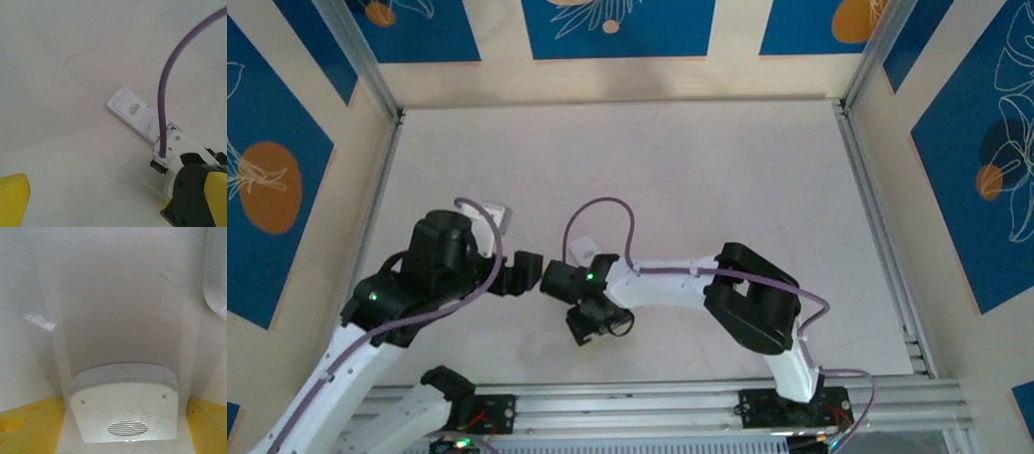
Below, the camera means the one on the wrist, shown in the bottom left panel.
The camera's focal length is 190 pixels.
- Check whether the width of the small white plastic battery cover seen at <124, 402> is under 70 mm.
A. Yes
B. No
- A
